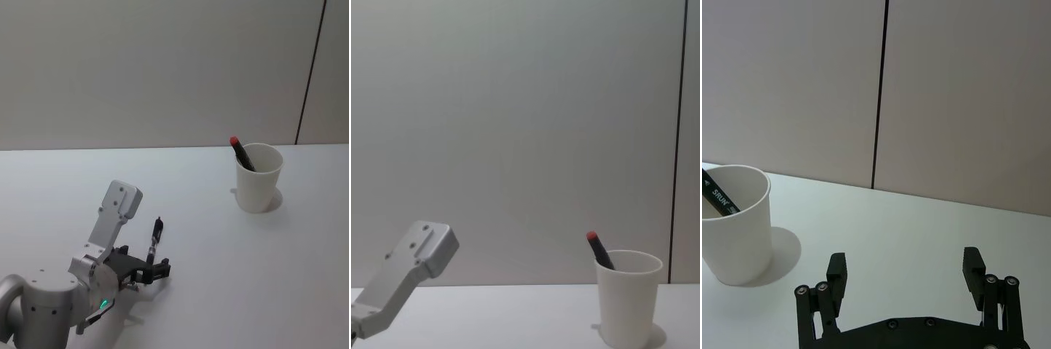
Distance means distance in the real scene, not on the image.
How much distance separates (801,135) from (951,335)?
15.58 inches

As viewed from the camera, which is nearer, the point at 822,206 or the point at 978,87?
the point at 978,87

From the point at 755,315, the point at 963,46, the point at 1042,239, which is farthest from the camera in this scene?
the point at 1042,239

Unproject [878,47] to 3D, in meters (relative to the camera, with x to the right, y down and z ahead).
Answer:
(0.003, -0.159, 0.357)

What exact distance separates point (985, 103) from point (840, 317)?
0.315 meters

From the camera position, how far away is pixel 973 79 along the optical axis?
355 mm

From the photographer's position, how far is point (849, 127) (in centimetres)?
43.2

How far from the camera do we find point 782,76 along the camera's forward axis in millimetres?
405

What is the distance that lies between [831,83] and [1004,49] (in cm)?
22.4

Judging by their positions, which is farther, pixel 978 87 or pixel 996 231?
pixel 996 231

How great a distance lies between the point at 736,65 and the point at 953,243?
0.392 m

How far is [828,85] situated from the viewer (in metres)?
0.400

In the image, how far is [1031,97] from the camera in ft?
1.154

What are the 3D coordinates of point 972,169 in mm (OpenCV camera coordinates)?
(148, -7, 433)

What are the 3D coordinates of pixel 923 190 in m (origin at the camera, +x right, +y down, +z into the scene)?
(0.078, 0.026, 0.473)

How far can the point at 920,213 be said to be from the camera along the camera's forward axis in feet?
1.472

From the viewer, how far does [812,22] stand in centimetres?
35.5

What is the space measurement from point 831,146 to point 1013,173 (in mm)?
283

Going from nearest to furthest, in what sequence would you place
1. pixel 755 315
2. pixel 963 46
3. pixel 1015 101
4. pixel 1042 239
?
pixel 755 315 < pixel 963 46 < pixel 1015 101 < pixel 1042 239

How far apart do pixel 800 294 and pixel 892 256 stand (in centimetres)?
24.5

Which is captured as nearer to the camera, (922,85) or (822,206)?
(922,85)

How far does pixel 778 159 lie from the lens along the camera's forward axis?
493 mm

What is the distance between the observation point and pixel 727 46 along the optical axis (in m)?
0.394
